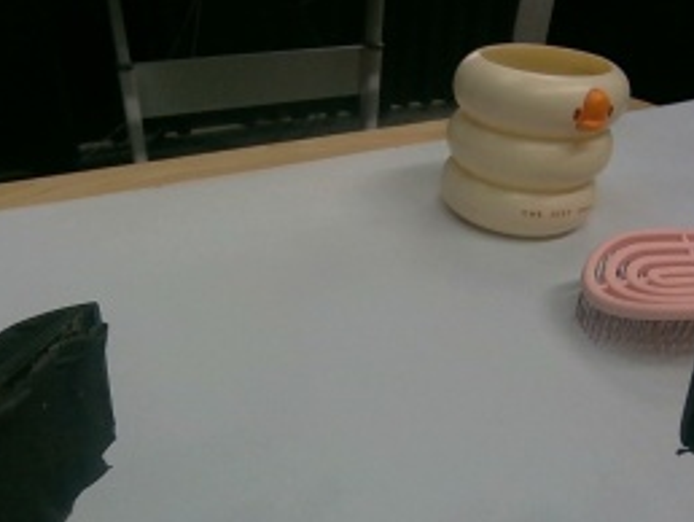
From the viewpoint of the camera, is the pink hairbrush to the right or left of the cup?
right
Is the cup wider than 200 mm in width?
no
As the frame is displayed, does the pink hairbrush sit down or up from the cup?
down
